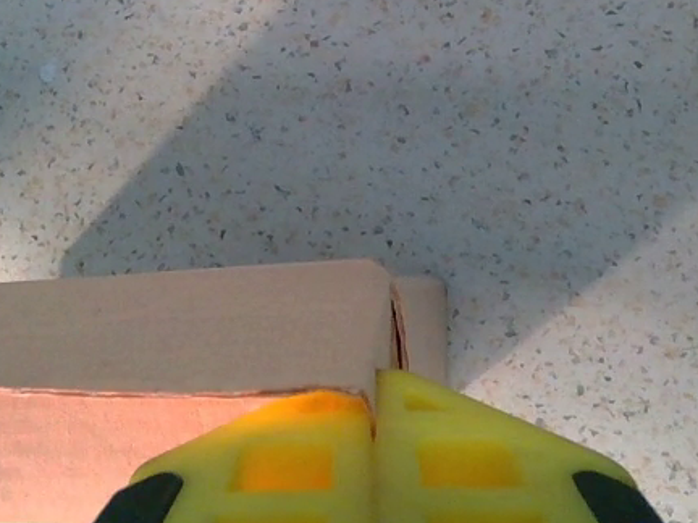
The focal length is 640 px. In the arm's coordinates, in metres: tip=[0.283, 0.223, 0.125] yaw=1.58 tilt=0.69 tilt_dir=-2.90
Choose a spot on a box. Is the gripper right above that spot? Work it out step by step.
Box: pixel (105, 336)
Where the gripper would land: (439, 355)
Offset right in the image ≈ -0.046 m
Offset up in the image ≈ 0.009 m
Image right, in the arm's axes = (cos(yaw), sin(yaw)) = (cos(1.58), sin(1.58)) = (-0.009, 1.000)
Image up, in the arm's axes = (-sin(yaw), cos(yaw)) = (-1.000, -0.009)
Move = offset right · image right + offset up · image up = -0.046 · (-0.009, 1.000) + 0.009 · (-1.000, -0.009) = (-0.009, -0.046) m
Goal = tip + move = (0.283, 0.223) + (-0.009, -0.046) = (0.274, 0.177) m
Length of the move = √((-0.009)² + (-0.046)²) = 0.047 m
Lined up (within 0.02 m)? 0.047 ≥ 0.02, so no
